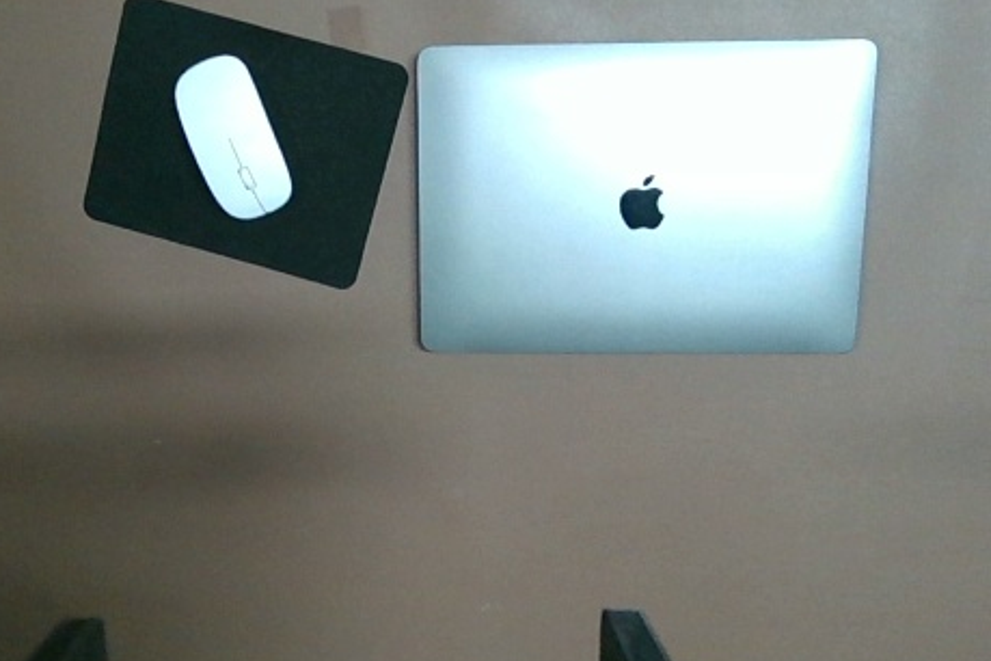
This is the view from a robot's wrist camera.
What is the true length of the silver-grey laptop, not its size in pixels?

It's about 11.9 inches long.

Is the silver-grey laptop more than 5 inches in width? Return a boolean.

True

What's the z-distance of the silver-grey laptop from the camera?

It's 22.5 inches away.

